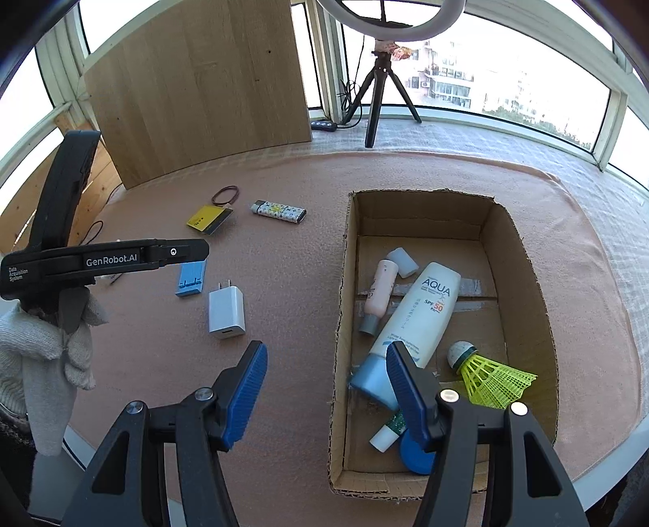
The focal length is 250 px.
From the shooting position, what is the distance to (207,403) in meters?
0.069

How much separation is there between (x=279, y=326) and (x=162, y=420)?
0.180 m

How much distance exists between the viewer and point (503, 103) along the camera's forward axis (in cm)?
39.4

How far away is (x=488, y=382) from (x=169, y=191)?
60.0 centimetres

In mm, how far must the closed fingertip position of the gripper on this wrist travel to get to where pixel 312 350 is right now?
100

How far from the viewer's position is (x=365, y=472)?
155 millimetres

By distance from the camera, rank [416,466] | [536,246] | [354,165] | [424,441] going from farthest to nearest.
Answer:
[354,165]
[536,246]
[416,466]
[424,441]

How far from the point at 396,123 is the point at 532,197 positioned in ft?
1.090

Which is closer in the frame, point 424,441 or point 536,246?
point 424,441

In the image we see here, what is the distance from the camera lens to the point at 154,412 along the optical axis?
64 mm

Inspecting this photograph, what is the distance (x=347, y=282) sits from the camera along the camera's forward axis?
0.666 feet

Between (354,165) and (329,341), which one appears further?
(354,165)

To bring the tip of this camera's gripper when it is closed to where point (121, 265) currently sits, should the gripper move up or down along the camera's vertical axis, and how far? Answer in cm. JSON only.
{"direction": "up", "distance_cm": 4.6}

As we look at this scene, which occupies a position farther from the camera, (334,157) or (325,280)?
(334,157)

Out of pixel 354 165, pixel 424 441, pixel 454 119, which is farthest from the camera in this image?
pixel 454 119

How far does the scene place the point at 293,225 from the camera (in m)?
0.314

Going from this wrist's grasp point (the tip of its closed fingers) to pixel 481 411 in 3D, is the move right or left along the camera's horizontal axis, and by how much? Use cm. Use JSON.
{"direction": "right", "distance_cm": 5.4}

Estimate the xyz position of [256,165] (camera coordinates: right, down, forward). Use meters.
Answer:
(-0.126, -0.214, 0.413)

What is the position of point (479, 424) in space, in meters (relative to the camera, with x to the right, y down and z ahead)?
(0.051, 0.047, 0.061)

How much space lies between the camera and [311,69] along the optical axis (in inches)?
16.23

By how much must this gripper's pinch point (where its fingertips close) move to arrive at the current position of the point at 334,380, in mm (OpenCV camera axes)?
(5, 25, 17)

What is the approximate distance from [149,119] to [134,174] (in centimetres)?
17.7

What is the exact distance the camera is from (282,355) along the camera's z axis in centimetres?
22.6

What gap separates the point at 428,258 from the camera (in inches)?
10.03

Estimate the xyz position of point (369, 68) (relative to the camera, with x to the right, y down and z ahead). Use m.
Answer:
(0.088, -0.424, 0.358)

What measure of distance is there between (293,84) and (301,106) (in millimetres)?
49

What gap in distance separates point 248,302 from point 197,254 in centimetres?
8.9
